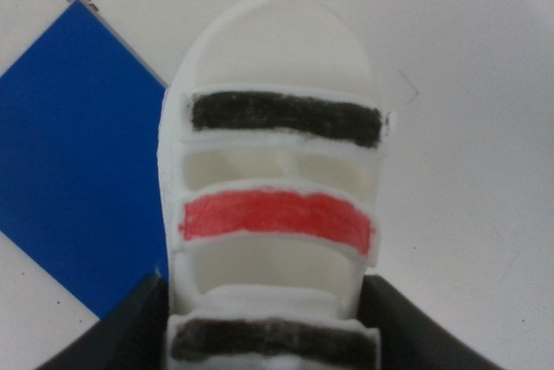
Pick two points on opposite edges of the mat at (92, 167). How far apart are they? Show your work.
Actual size ≈ 9.6 cm
Edge pixels: (17, 245), (162, 96)
Size in pixels = sqrt((162 - 17)^2 + (245 - 96)^2) = 208 px
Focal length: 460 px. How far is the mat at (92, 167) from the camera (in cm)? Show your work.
Distance from the camera = focal length * actual size / size in pixels = 460 * 9.6 / 208 = 21.2 cm
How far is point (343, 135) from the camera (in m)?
0.091
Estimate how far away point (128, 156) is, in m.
0.217
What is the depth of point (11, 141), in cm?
21.2
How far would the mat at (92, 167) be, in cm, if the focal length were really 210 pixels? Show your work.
Distance from the camera = focal length * actual size / size in pixels = 210 * 9.6 / 208 = 9.7 cm
